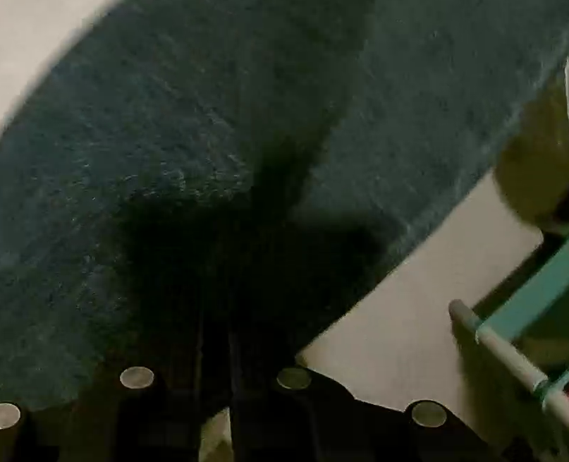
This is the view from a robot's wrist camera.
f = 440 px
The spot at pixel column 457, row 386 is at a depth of 28in.
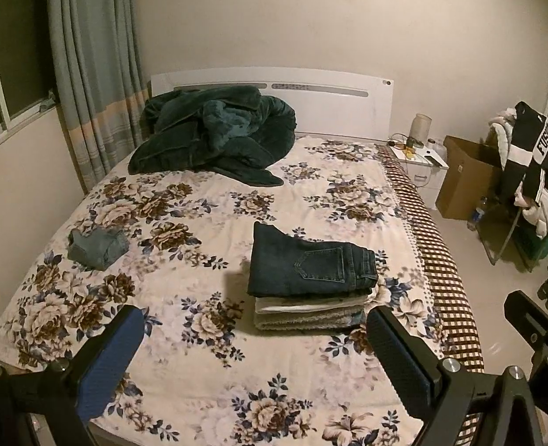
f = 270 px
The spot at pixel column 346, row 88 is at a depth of 68in.
